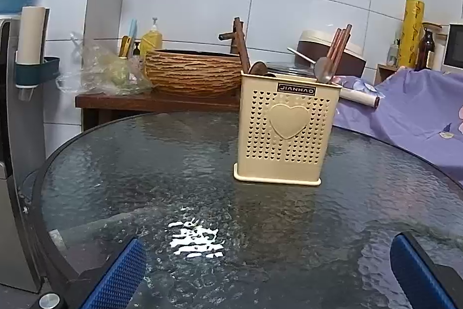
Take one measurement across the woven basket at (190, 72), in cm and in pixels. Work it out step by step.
Real size ≈ 14.6 cm
Opposite edges: (190, 96), (193, 51)
Apparent size = √((193 − 190)² + (96 − 51)²) = 45 px
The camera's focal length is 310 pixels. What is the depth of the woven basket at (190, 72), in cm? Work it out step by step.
Depth = focal length × real size / apparent size = 310 × 14.6 / 45 = 100.6 cm
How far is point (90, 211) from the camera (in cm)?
31.2
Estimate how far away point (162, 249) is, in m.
0.279
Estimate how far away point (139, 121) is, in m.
0.681
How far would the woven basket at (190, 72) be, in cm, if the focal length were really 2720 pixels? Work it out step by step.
Depth = focal length × real size / apparent size = 2720 × 14.6 / 45 = 882.5 cm
